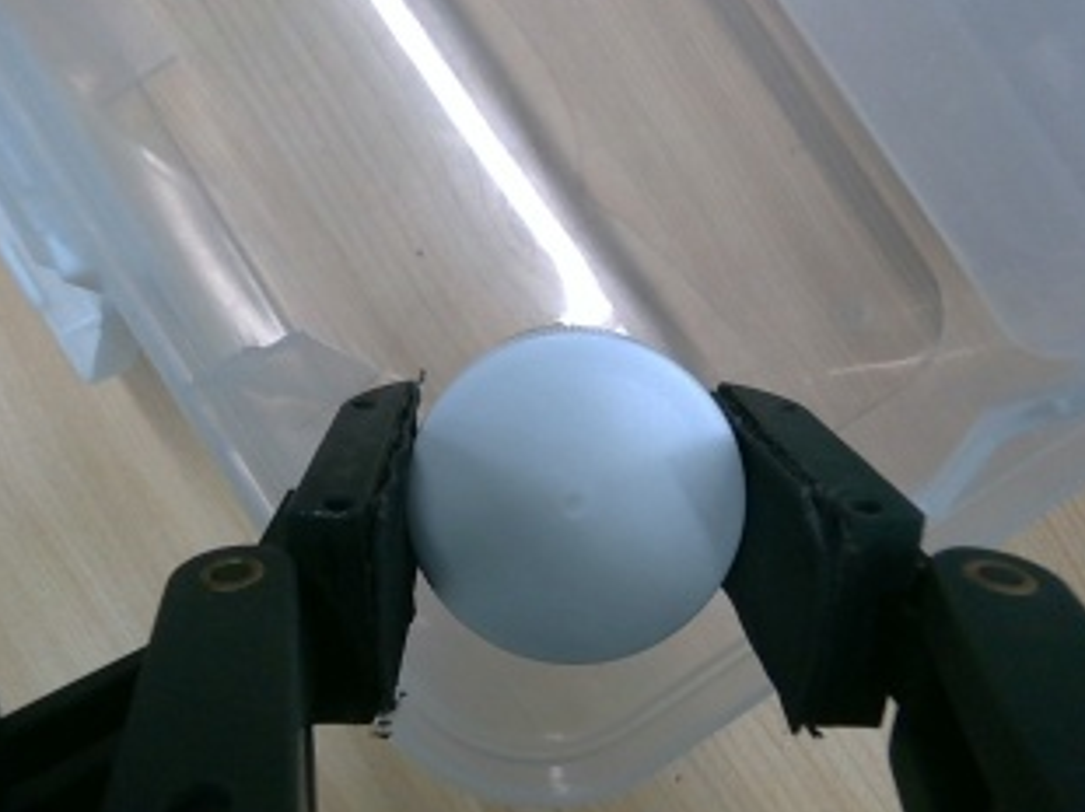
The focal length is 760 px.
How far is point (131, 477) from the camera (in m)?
0.236
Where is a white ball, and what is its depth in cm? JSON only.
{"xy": [572, 491], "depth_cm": 8.6}
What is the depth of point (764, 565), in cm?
8.4
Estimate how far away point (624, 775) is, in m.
0.230
